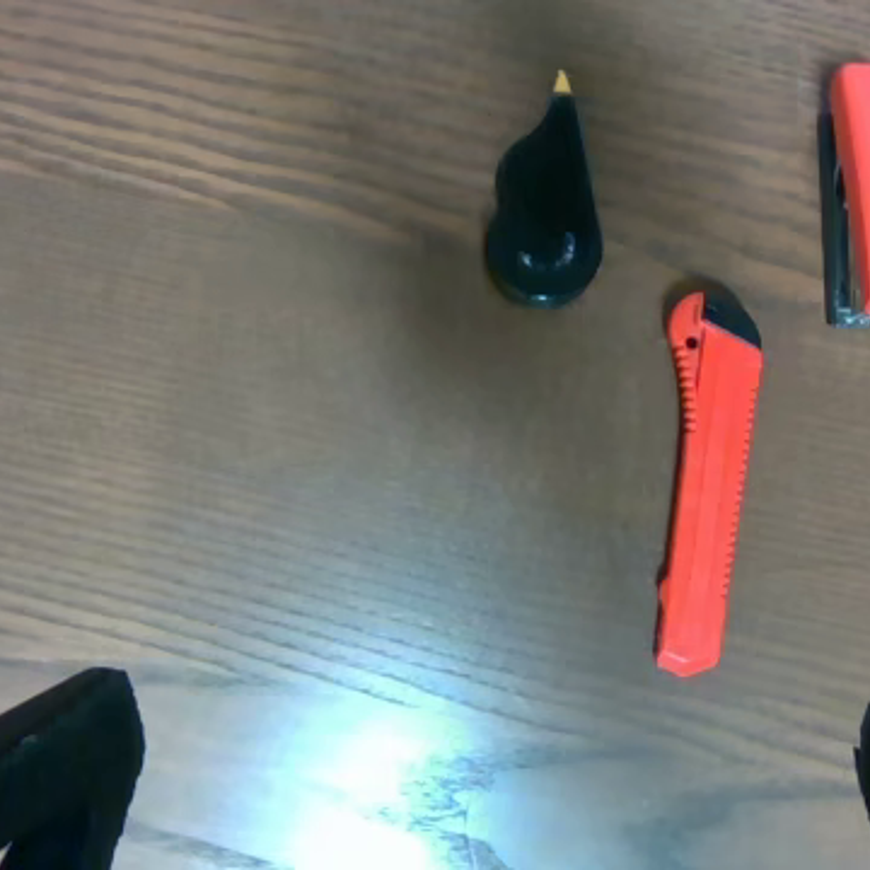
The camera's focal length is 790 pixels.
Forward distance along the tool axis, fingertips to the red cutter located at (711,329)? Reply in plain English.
The forward distance from the fingertips along the gripper's axis to the red cutter located at (711,329) is 223 mm.
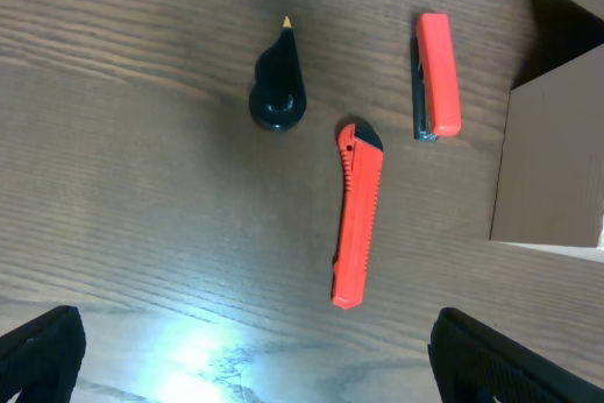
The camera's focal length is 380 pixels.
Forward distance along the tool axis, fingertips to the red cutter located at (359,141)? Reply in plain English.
The forward distance from the fingertips along the gripper's axis to the red cutter located at (359,141) is 223 mm.
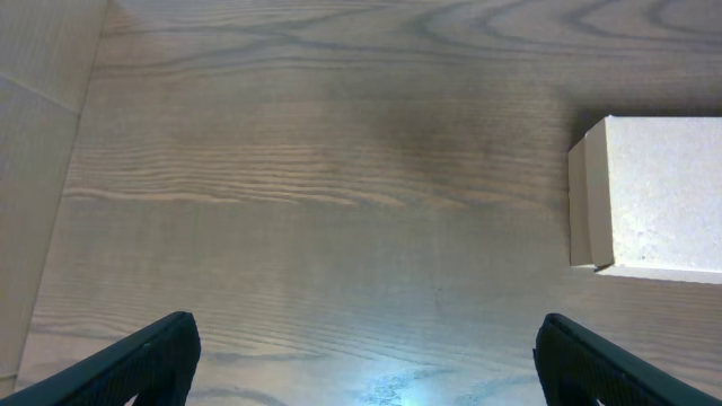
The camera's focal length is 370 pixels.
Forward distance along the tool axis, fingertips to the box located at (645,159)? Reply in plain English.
The forward distance from the fingertips along the gripper's axis to the box located at (645,159) is 232 mm.
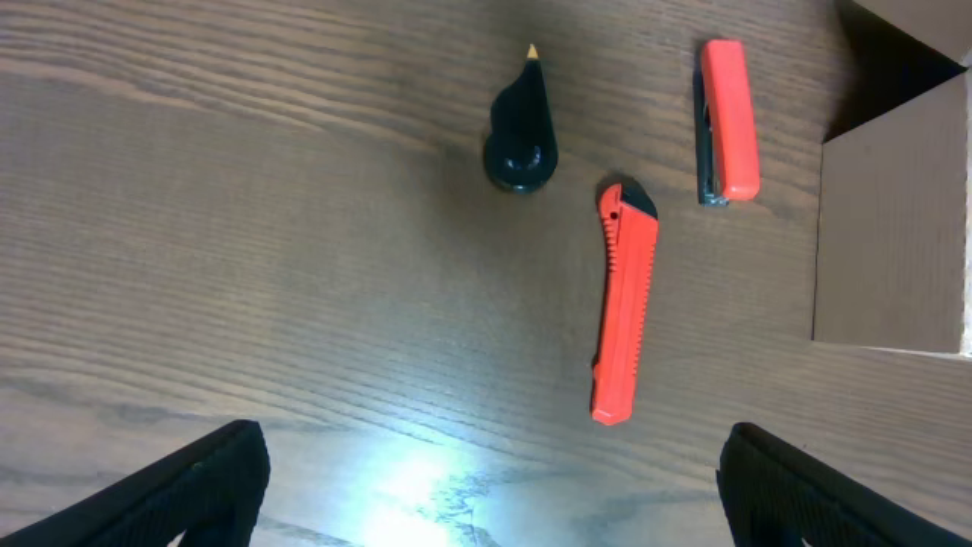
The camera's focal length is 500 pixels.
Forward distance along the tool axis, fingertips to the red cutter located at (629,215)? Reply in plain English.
The forward distance from the fingertips along the gripper's axis to the red cutter located at (629,215) is 221 mm.
